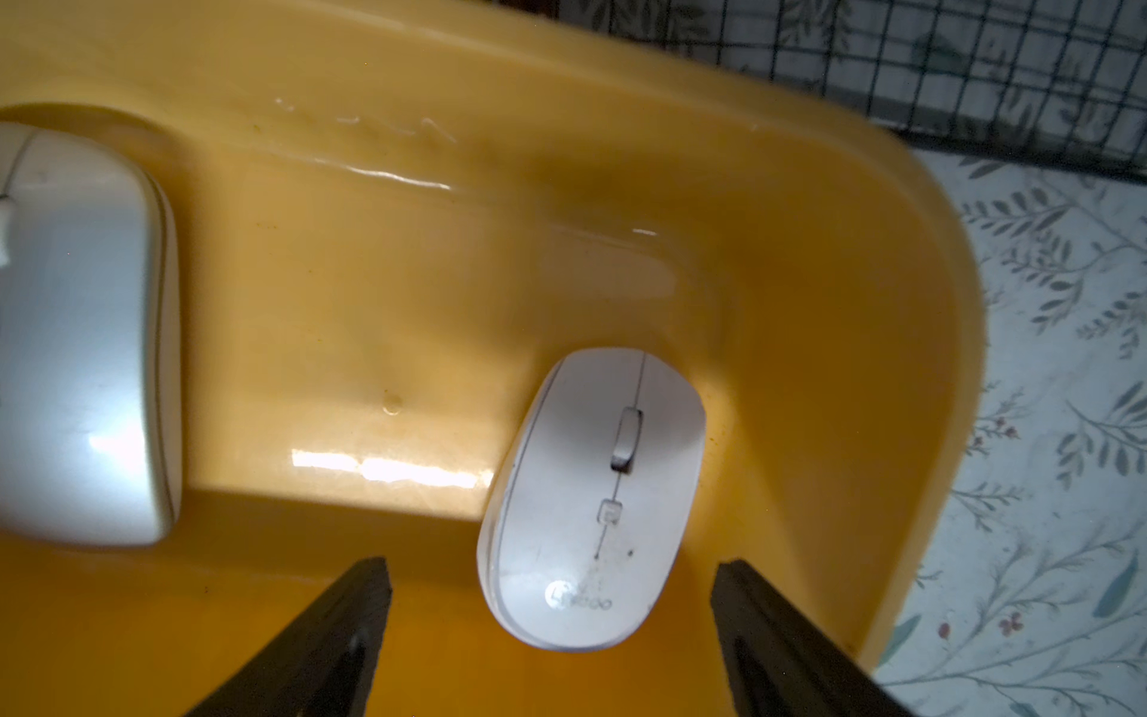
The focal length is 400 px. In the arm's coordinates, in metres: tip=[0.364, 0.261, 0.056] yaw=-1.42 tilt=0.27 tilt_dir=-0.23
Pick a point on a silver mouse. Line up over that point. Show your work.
Silver mouse: pixel (81, 341)
Spot straight below the gripper: (551, 511)
Gap right in the image ~ -0.112 m
Gap up in the image ~ 0.050 m
Image right, in the arm's axes = (cos(yaw), sin(yaw)) = (cos(-1.42), sin(-1.42)) = (0.150, -0.989)
Image up, in the arm's axes = (-sin(yaw), cos(yaw)) = (0.989, 0.150)
Move = gap right * image right + gap up * image up = -0.112 * (0.150, -0.989) + 0.050 * (0.989, 0.150) = (0.033, 0.118) m
New position = tip + move = (0.364, 0.261) + (0.033, 0.118) = (0.397, 0.379) m
Length of the move = sqrt(0.033**2 + 0.118**2) = 0.123 m
Lined up before the move (within 0.02 m)? 0.123 >= 0.02, so no
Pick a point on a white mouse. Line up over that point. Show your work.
White mouse: pixel (596, 496)
Spot straight below the gripper: (551, 511)
Gap right in the image ~ 0.015 m
Gap up in the image ~ 0.003 m
Image right, in the arm's axes = (cos(yaw), sin(yaw)) = (cos(-1.42), sin(-1.42)) = (0.150, -0.989)
Image up, in the arm's axes = (-sin(yaw), cos(yaw)) = (0.989, 0.150)
Move = gap right * image right + gap up * image up = 0.015 * (0.150, -0.989) + 0.003 * (0.989, 0.150) = (0.005, -0.014) m
New position = tip + move = (0.364, 0.261) + (0.005, -0.014) = (0.369, 0.247) m
Length of the move = sqrt(0.005**2 + (-0.014)**2) = 0.015 m
Lined up before the move (within 0.02 m)? 0.015 < 0.02, so yes
